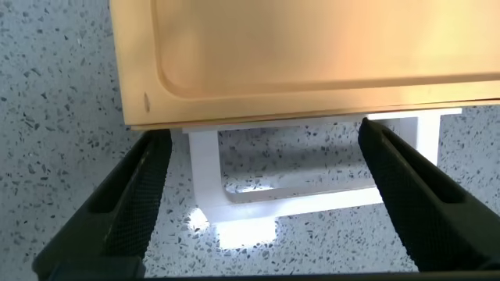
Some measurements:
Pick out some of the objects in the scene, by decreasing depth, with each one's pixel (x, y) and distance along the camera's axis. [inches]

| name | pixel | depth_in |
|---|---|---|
| white plastic frame | [420, 129] | 5.8 |
| gold metal tray | [185, 62] | 3.6 |

